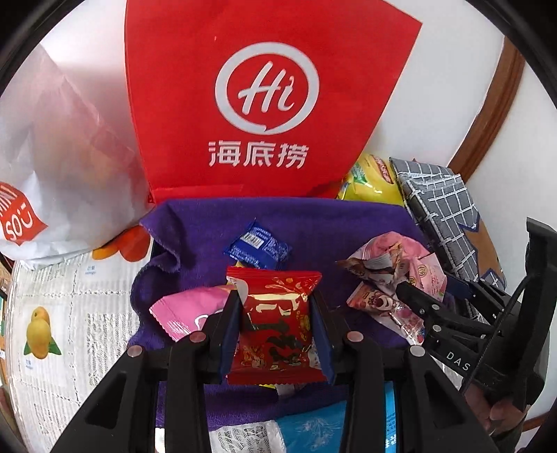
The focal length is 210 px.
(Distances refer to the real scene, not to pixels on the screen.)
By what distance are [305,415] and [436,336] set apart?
10.3 cm

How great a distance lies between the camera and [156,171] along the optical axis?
179 millimetres

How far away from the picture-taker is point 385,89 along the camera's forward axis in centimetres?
13.9

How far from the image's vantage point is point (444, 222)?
0.990 feet

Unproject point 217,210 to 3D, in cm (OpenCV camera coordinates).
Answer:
(-6.2, -3.4, 22.3)

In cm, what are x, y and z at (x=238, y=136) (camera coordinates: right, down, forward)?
(-3.2, -9.3, 17.0)

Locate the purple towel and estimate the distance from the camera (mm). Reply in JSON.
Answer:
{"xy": [324, 223], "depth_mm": 264}

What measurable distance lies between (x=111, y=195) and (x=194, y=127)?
0.11 m

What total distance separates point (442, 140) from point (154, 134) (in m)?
0.58

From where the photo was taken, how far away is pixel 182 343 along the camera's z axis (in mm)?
70

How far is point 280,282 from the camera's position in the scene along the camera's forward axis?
0.389ft

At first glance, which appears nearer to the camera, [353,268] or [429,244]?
[353,268]

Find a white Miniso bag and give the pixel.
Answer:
[59,157]

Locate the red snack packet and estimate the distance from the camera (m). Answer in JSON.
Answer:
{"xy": [275, 324], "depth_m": 0.106}

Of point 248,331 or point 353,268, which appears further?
point 353,268

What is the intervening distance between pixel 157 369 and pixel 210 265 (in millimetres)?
152

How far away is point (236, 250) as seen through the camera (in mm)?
210

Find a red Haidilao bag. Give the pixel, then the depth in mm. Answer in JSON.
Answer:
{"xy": [265, 98], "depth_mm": 143}

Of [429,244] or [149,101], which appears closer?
[149,101]

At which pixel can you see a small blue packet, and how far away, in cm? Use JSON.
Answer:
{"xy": [258, 246], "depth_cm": 21.5}

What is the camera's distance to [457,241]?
0.941ft

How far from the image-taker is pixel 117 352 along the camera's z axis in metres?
0.14
